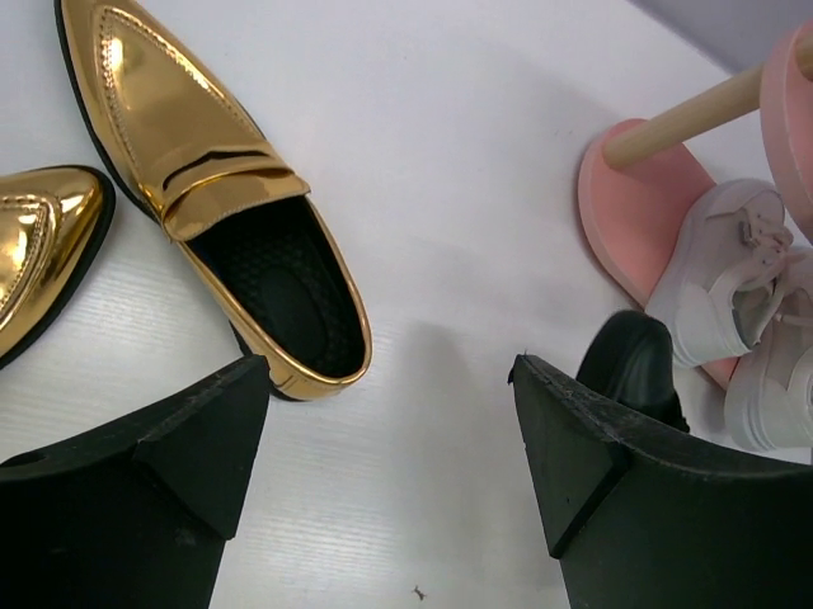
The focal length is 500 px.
In inches, how far is the white sneaker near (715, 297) from the fingertips along x, y and z, given camera axes x forward, y right, z down? Positive values mean it lies in that axis's positive direction from the fingertips. -> [10.7, 10.5, -1.1]
